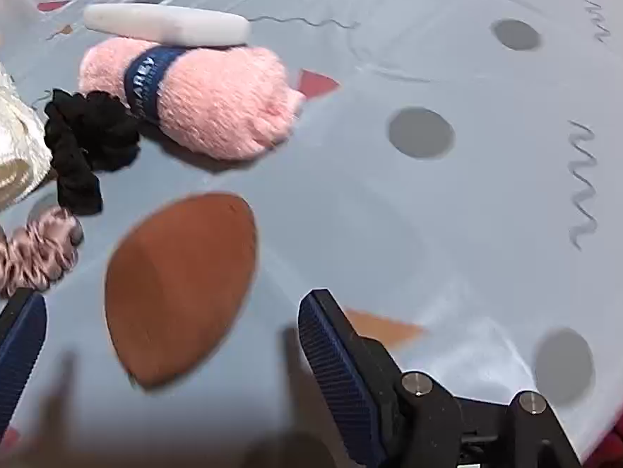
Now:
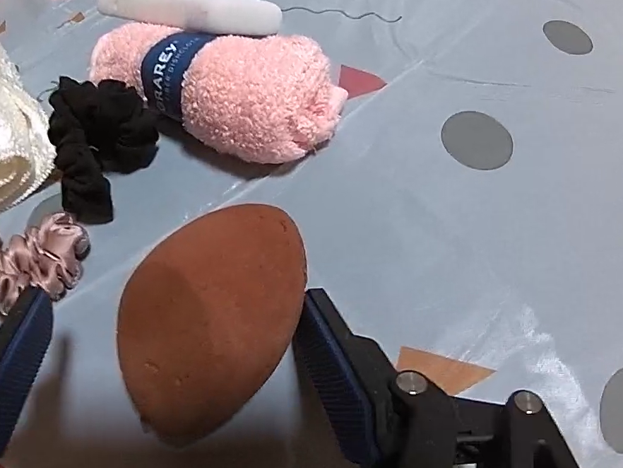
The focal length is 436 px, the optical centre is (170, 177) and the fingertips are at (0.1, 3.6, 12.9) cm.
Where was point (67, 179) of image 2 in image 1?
[62, 178]
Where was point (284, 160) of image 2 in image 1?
[246, 156]
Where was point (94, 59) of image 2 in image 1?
[82, 71]
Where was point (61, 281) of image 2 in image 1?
[59, 265]
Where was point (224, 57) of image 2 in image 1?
[193, 69]
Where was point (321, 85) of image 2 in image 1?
[278, 90]
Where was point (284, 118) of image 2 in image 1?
[244, 120]
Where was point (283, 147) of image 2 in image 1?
[245, 145]
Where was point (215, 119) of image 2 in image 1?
[186, 122]
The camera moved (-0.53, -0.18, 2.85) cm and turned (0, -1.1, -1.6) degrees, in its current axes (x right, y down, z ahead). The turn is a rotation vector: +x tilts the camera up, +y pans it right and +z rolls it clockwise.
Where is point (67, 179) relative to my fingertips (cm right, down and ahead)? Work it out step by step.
In image 1: (62, 178)
Lens distortion: small
With the camera's turn undone = (62, 178) rotated by (0, 1.1, 1.6) degrees = (71, 175)
Parallax in x = 71 - 67 = 4 px, too small to triangulate
Depth by eye ≈ 17.0 cm
Right of the camera = (x - centre x) · depth / focal length = (67 - 170) · 17.0 / 436 = -4.0 cm
Down from the camera = (y - centre y) · depth / focal length = (179 - 177) · 17.0 / 436 = 0.1 cm
Offset = (right, down, depth) - fingertips = (-4.0, 0.1, 17.0) - (0.1, 3.6, 12.9) = (-4.1, -3.5, 4.1) cm
Between the fingers? no
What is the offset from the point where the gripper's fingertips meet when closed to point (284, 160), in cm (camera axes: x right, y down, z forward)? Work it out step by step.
In image 1: (246, 156)
Lens distortion: small
With the camera's turn undone = (246, 156) rotated by (0, 1.1, 1.6) degrees = (255, 158)
Parallax in x = 255 - 284 = -29 px
Pixels from centre = 255 - 170 = 85 px
Depth = (focal length · move right - pixels from centre · move ahead) / parallax = (436 · (-0.53) - 85 · 2.85) / (-29) = (-231.08 - 242.25) / (-29) = -473.33 / (-29) = 16.3 cm
Right of the camera = (x - centre x) · depth / focal length = (284 - 170) · 16.3 / 436 = 4.3 cm
Down from the camera = (y - centre y) · depth / focal length = (160 - 177) · 16.3 / 436 = -0.6 cm
Offset = (right, down, depth) - fingertips = (4.3, -0.6, 16.3) - (0.1, 3.6, 12.9) = (4.2, -4.2, 3.4) cm
Between the fingers? no
